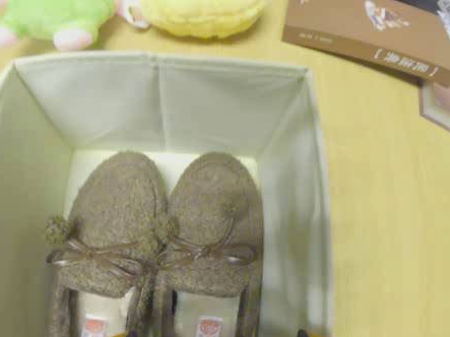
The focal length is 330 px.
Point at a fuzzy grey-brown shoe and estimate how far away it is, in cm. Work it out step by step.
Location: (211, 272)
Opposite edges: (159, 274), (261, 282)
Size in pixels = √((261 - 159)² + (282 - 274)²) = 102 px
Actual size ≈ 7.9 cm
Distance = focal length · actual size / size in pixels = 330 · 7.9 / 102 = 25.6 cm
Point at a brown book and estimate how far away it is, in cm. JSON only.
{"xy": [347, 21], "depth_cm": 37.2}
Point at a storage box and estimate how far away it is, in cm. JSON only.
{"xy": [76, 108], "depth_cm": 22.3}
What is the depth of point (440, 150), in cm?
40.7
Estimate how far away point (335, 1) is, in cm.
38.6
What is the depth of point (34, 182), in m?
0.23
